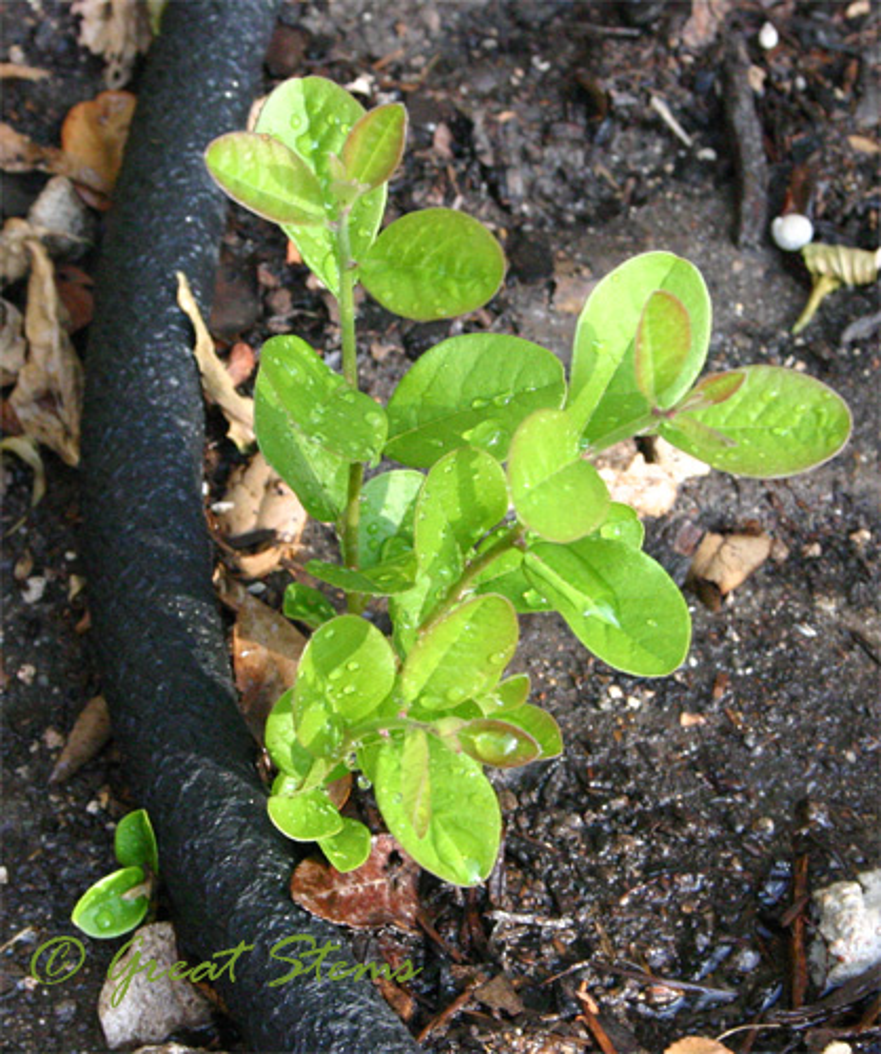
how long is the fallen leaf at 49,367 Approx. 4.1 centimeters
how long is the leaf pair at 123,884 Approx. 1.9 centimeters
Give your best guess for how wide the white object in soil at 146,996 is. Approx. 1.8 centimeters
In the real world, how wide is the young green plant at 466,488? Approx. 9.7 centimeters
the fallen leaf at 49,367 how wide Approx. 1.1 centimeters
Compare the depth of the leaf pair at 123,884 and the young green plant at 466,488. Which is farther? The leaf pair
